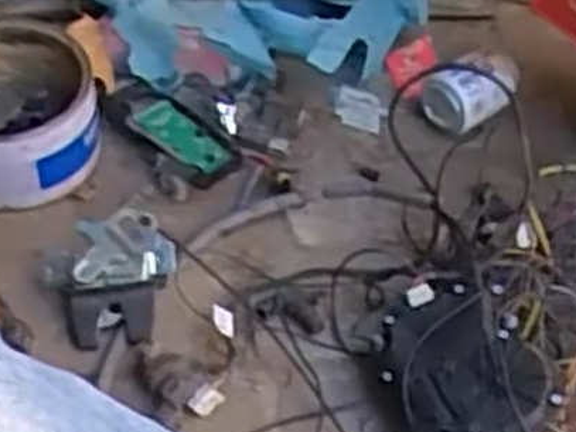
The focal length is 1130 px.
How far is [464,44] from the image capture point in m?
1.25

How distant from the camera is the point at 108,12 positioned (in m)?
1.10

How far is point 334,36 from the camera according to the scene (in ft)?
3.56

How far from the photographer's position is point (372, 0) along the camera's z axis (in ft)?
3.89

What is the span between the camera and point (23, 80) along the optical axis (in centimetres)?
107.2

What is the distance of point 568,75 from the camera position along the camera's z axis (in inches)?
47.73

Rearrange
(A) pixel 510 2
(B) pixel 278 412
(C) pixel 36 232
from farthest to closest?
(A) pixel 510 2 > (C) pixel 36 232 > (B) pixel 278 412

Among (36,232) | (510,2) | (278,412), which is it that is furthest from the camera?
(510,2)

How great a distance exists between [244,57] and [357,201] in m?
0.20

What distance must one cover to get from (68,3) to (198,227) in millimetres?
281

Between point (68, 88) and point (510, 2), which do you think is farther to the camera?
point (510, 2)

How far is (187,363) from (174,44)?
0.34 meters

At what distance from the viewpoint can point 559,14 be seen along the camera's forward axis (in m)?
0.96

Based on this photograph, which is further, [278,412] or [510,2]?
[510,2]

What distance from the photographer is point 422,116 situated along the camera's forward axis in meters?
1.13

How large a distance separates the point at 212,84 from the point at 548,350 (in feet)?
1.43

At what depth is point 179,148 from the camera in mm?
1032

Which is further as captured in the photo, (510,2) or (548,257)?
(510,2)

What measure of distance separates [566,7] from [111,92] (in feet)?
1.42

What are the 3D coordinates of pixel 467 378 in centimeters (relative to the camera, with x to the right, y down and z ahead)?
(13.7, 12.4, 85.3)

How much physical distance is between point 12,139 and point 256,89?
0.26 metres

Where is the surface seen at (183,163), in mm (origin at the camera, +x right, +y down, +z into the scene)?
(-91, -46, 1024)

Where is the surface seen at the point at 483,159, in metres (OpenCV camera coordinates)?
(0.189, -0.055, 1.083)
